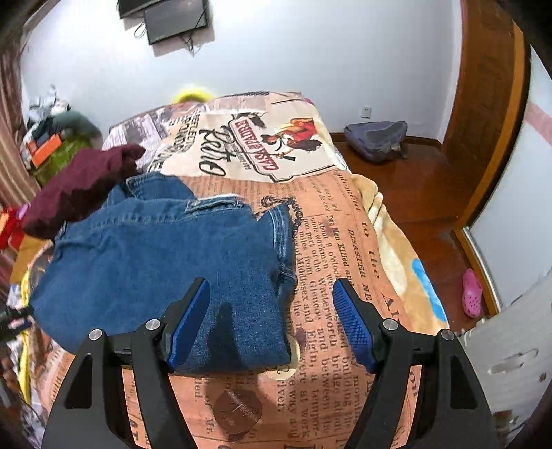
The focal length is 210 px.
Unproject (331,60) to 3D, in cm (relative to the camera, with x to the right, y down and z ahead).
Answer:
(40.8, -108.8, 101.1)

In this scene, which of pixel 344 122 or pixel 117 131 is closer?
pixel 117 131

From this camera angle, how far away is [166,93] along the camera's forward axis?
1.099 m

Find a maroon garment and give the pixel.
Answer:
(79, 183)

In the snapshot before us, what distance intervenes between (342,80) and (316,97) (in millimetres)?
233

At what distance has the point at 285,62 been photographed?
103.1 cm

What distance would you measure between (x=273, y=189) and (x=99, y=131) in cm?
174.2

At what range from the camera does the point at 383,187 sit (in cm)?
111.8

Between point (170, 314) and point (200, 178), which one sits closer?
point (170, 314)

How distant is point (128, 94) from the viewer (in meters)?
1.025

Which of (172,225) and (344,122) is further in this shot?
(344,122)

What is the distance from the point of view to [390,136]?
1.139 metres

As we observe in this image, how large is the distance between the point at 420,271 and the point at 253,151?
1.419 feet

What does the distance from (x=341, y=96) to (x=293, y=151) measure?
112.0 cm

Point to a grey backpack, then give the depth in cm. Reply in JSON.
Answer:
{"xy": [376, 138], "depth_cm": 115.2}

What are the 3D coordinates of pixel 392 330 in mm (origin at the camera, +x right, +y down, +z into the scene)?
(48, 39, 65)

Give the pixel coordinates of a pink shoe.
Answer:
(470,293)

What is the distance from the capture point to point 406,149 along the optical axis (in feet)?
4.555

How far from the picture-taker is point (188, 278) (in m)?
0.212

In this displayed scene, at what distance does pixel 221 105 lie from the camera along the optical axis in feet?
1.921
